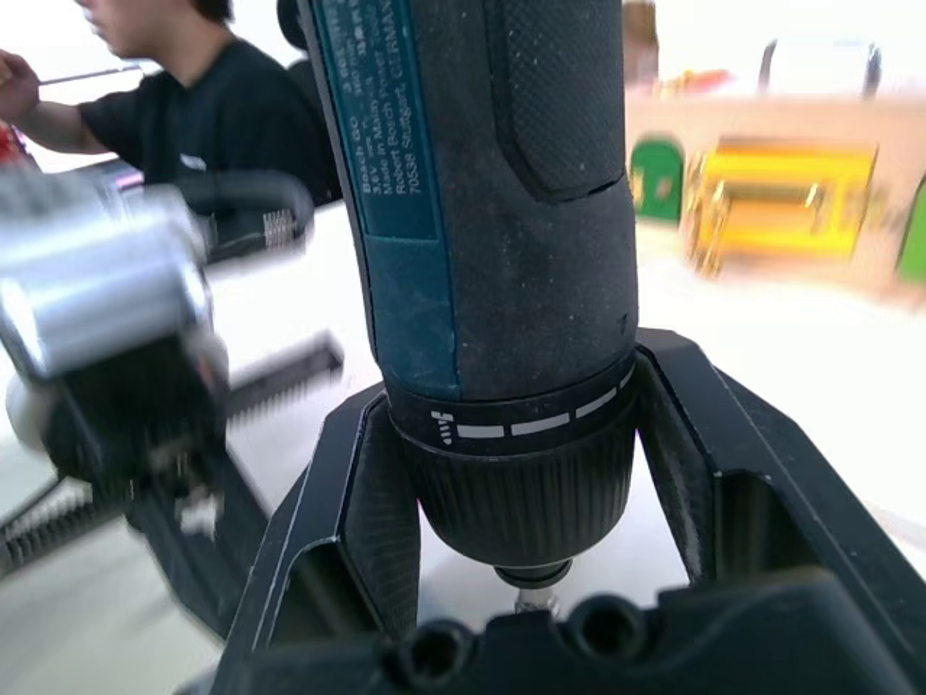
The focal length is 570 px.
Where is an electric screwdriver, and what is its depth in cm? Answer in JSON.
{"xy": [473, 112], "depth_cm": 5.8}
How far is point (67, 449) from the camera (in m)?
0.13
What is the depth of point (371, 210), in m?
0.07
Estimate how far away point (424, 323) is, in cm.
6.8
